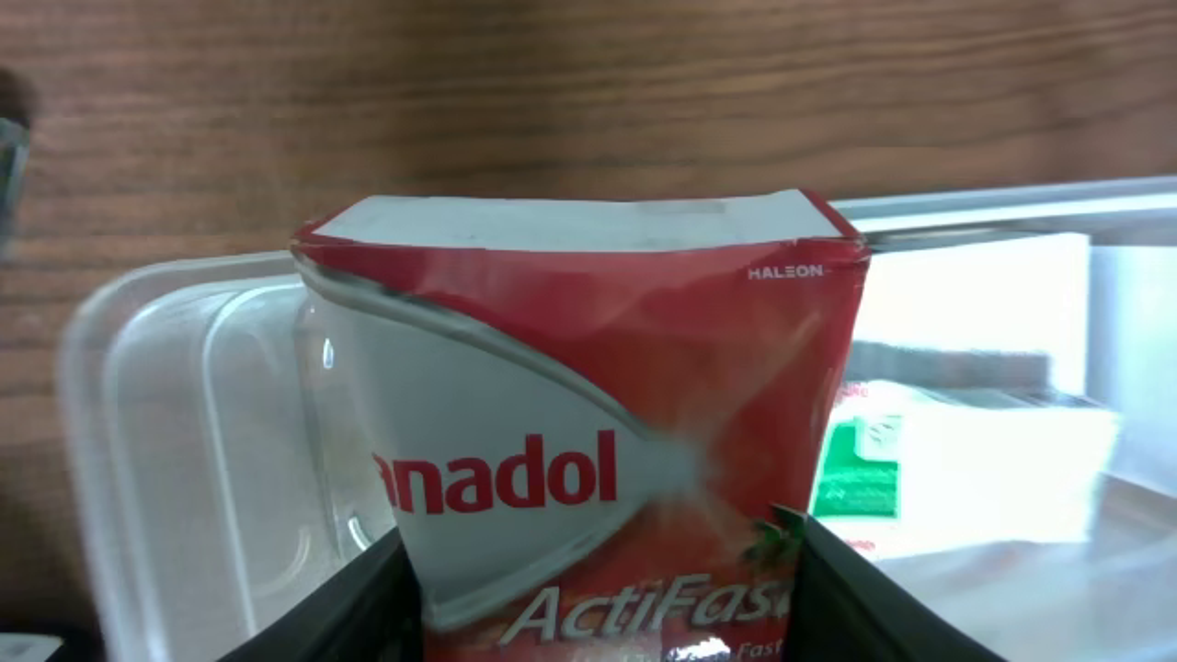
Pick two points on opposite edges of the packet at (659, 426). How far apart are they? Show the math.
True size: about 5.5 cm
Endpoints: (365, 431), (825, 424)
Apparent size = sqrt((825 - 365)^2 + (431 - 424)^2) = 460 px
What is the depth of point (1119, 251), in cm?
21.2
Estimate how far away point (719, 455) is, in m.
0.071
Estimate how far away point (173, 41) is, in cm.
18.4
